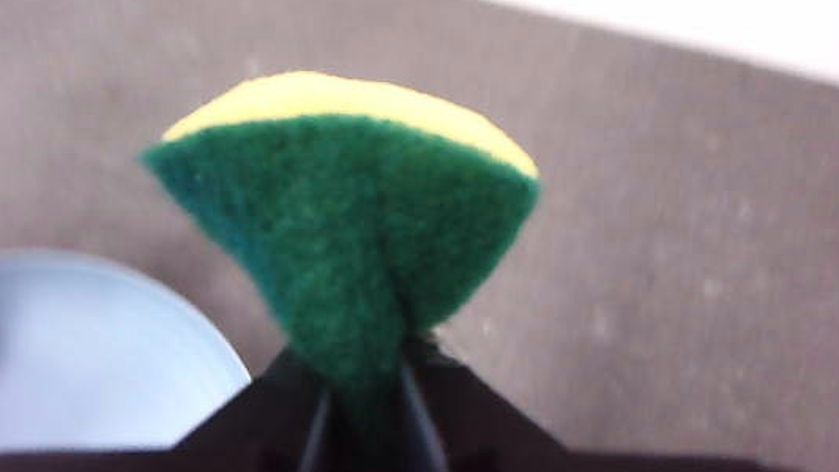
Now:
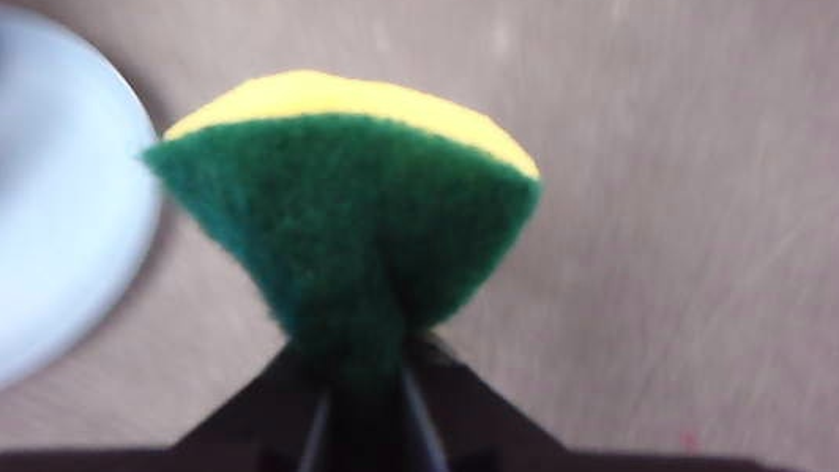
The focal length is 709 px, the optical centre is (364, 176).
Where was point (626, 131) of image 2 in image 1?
[743, 414]
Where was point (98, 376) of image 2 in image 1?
out of view
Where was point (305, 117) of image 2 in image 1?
moved
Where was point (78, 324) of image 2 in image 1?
out of view
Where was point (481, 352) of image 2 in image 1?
out of view
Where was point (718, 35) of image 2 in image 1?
[818, 312]
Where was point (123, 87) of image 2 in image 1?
hidden
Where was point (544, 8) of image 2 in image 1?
[642, 291]
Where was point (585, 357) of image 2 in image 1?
out of view
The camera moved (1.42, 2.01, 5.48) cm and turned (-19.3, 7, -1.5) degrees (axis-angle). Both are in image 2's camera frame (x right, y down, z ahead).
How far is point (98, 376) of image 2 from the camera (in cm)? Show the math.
Match in image 1: out of view, so can't triangulate
Estimated depth ≈ 32.9 cm
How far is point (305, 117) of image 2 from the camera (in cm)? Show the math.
Match in image 1: it moved, so can't triangulate
Estimated depth ≈ 10.2 cm
